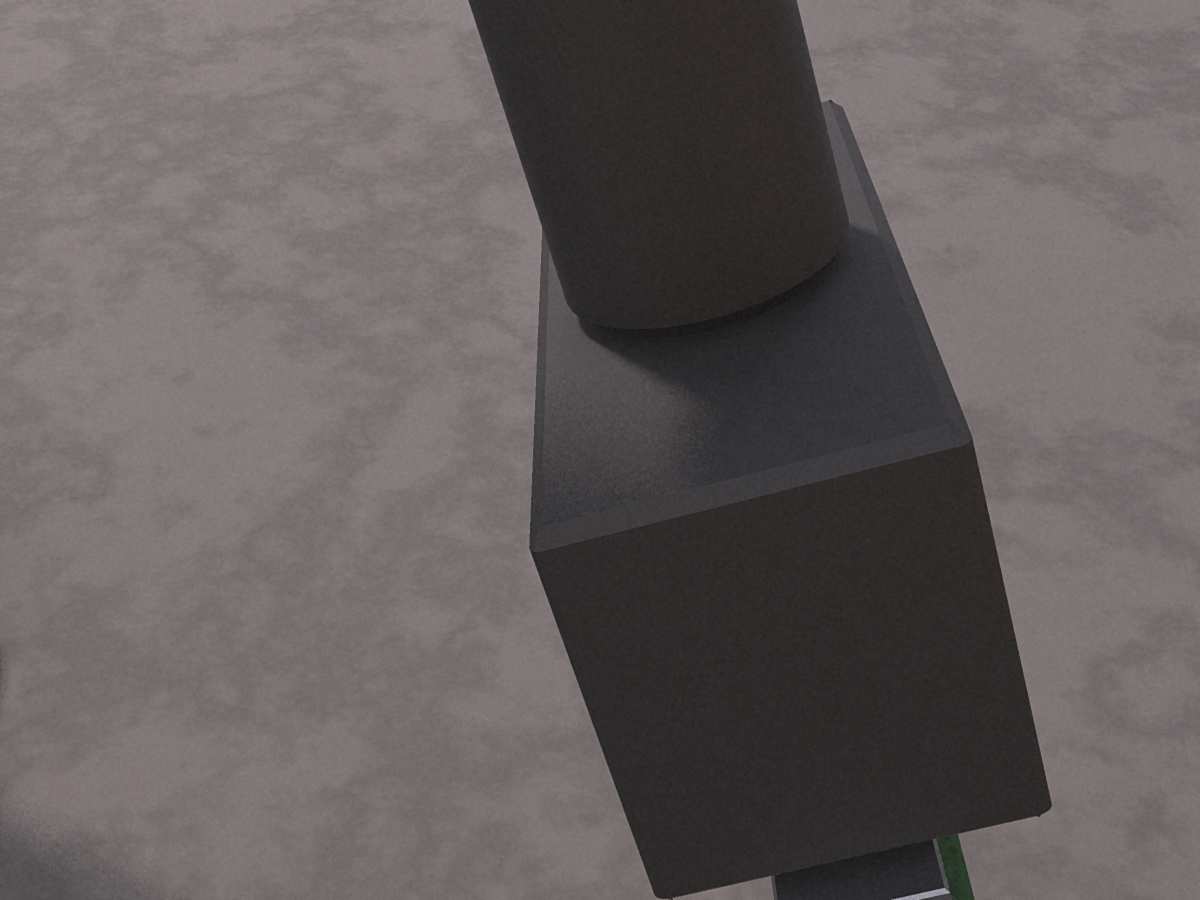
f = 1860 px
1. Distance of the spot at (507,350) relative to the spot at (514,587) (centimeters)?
11.7 cm
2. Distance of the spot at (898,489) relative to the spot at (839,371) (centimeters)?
2.2 cm
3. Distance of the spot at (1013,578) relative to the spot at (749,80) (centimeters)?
34.6 cm
